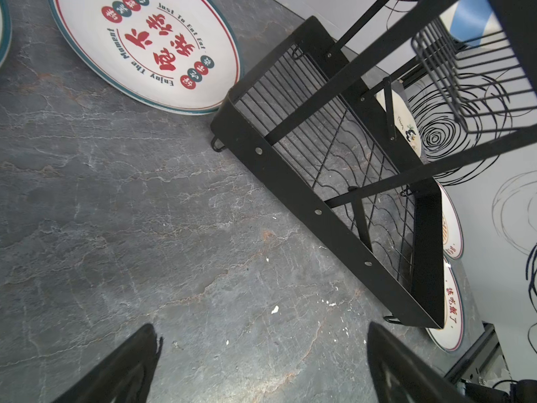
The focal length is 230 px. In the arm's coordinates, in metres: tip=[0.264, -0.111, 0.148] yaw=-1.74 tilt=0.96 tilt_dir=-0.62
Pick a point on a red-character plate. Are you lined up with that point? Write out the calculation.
Red-character plate: at (159, 48)
Where the gripper would land if lowered vertically: (177, 314)
Gap right in the image ~ -0.057 m
Gap up in the image ~ 0.270 m
Image right, in the arm's axes = (cos(yaw), sin(yaw)) = (cos(-1.74), sin(-1.74)) = (-0.168, -0.986)
Image up, in the arm's axes = (-sin(yaw), cos(yaw)) = (0.986, -0.168)
Move = gap right * image right + gap up * image up = -0.057 * (-0.168, -0.986) + 0.270 * (0.986, -0.168) = (0.276, 0.011) m
Target = tip + move = (0.264, -0.111) + (0.276, 0.011) = (0.540, -0.100) m
Distance to move = sqrt(0.276**2 + 0.011**2) = 0.276 m
Lined up (within 0.02 m)? 0.276 >= 0.02, so no
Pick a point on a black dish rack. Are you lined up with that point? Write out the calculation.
Black dish rack: at (315, 153)
Where the gripper would land if lowered vertically: (177, 314)
Gap right in the image ~ 0.180 m
Gap up in the image ~ 0.211 m
Image right, in the arm's axes = (cos(yaw), sin(yaw)) = (cos(-1.74), sin(-1.74)) = (-0.168, -0.986)
Image up, in the arm's axes = (-sin(yaw), cos(yaw)) = (0.986, -0.168)
Move = gap right * image right + gap up * image up = 0.180 * (-0.168, -0.986) + 0.211 * (0.986, -0.168) = (0.178, -0.213) m
Target = tip + move = (0.264, -0.111) + (0.178, -0.213) = (0.442, -0.324) m
Distance to move = sqrt(0.178**2 + (-0.213)**2) = 0.278 m
Lined up (within 0.02 m)? 0.278 >= 0.02, so no
